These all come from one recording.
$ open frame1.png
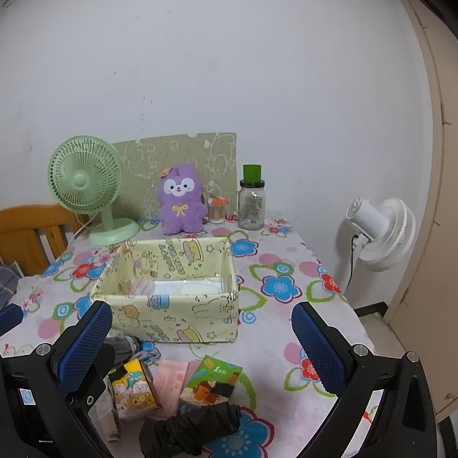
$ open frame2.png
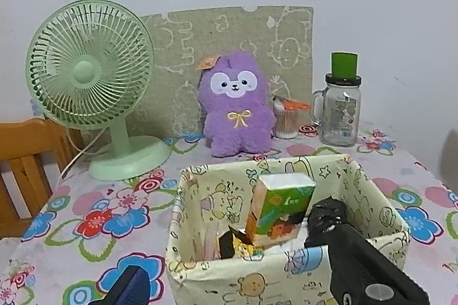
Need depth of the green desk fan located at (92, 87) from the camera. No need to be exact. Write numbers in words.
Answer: Three hundred ninety-eight millimetres.
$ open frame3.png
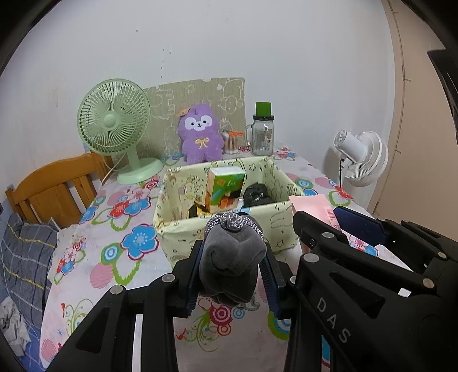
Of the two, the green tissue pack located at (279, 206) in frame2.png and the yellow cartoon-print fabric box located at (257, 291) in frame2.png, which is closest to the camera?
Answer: The yellow cartoon-print fabric box.
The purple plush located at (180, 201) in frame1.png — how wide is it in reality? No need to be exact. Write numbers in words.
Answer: One hundred thirty-five millimetres.
